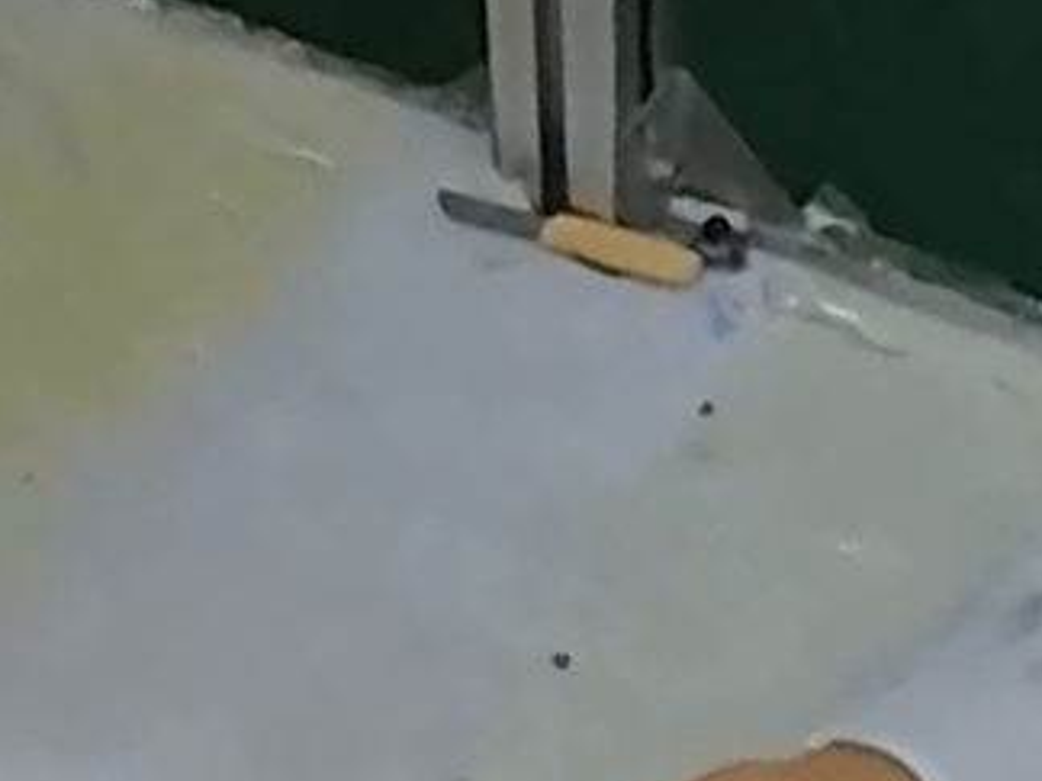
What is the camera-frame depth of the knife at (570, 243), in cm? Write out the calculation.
Edge pixels: (439, 205), (701, 271)
Real span across the line of sight: about 7.9 cm
Span in pixels = sqrt((701 - 439)^2 + (271 - 205)^2) = 270 px
Focal length: about 2090 px
Depth = focal length * real span / span in pixels = 2090 * 7.9 / 270 = 61.2 cm
